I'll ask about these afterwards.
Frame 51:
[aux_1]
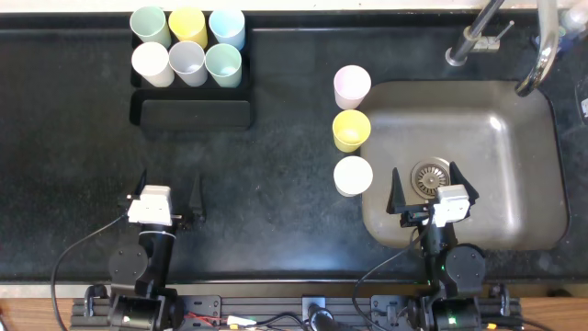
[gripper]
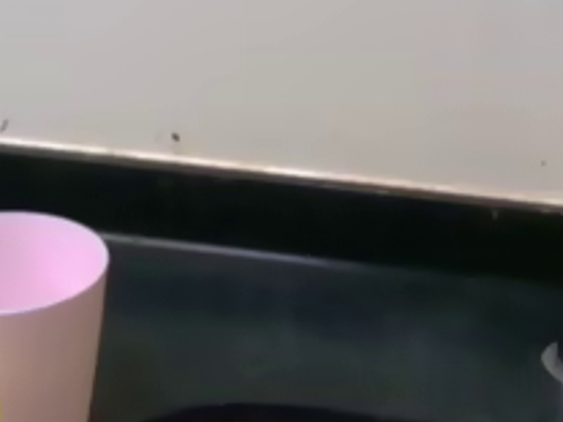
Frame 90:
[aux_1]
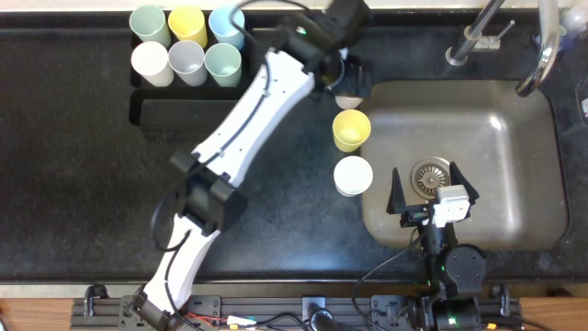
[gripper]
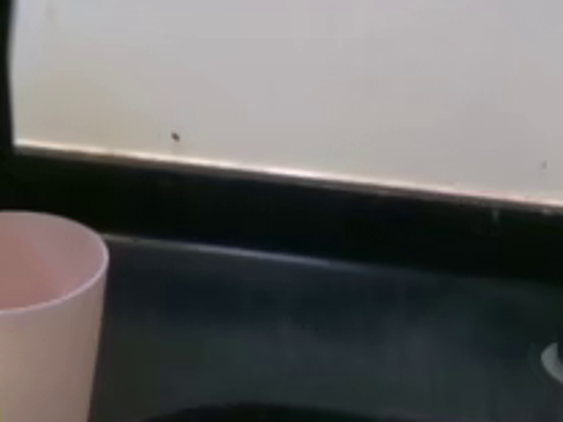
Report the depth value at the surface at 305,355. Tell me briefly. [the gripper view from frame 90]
I'd estimate 41.7 cm.
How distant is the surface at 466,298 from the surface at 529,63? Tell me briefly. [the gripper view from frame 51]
12.6 cm or so.
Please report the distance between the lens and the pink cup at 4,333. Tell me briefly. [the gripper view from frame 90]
29.0 cm or so.
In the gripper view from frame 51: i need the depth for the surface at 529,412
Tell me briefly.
Depth: 39.1 cm.
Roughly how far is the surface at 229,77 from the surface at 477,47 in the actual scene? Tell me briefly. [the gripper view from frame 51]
Approximately 13.0 cm.
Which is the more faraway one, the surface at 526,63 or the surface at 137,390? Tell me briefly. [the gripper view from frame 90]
The surface at 526,63 sits farther back.
